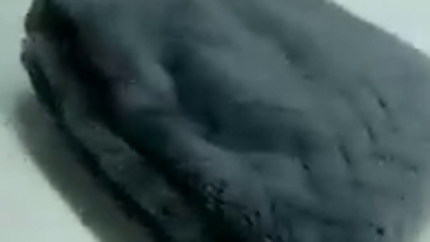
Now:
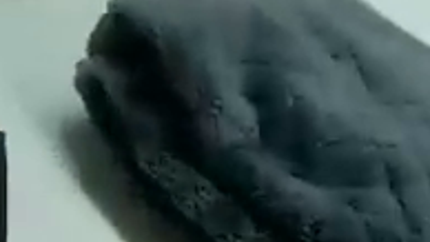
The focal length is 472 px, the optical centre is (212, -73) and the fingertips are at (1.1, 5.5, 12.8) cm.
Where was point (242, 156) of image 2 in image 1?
[155, 121]
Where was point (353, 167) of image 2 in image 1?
[261, 134]
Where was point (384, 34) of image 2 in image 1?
[311, 9]
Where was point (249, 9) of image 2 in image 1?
out of view
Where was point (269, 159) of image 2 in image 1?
[184, 124]
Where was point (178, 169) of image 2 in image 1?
[100, 133]
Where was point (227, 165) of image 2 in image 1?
[140, 129]
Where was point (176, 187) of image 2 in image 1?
[98, 149]
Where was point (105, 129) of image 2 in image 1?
[44, 100]
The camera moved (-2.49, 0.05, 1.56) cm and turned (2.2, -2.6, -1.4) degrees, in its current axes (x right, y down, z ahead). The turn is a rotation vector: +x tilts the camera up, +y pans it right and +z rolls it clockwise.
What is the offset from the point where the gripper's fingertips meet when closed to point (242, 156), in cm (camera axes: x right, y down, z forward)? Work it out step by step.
Same point in image 1: (155, 121)
Lens distortion: too large to triangulate
Depth by eye ≈ 14.1 cm
Right of the camera ≈ 1.0 cm
Down from the camera ≈ 7.5 cm
Offset = (right, down, depth) − fingertips = (1.0, 7.5, 14.1) − (1.1, 5.5, 12.8) = (-0.1, 2.0, 1.3) cm
Would closing now pinch that exact spot? no
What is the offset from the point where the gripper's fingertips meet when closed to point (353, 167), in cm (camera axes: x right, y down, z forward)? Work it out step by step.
Same point in image 1: (261, 134)
Lens distortion: too large to triangulate
Depth by eye ≈ 13.8 cm
Right of the camera ≈ 4.7 cm
Down from the camera ≈ 8.0 cm
Offset = (right, down, depth) − fingertips = (4.7, 8.0, 13.8) − (1.1, 5.5, 12.8) = (3.6, 2.5, 1.0) cm
Would closing now pinch that exact spot? no
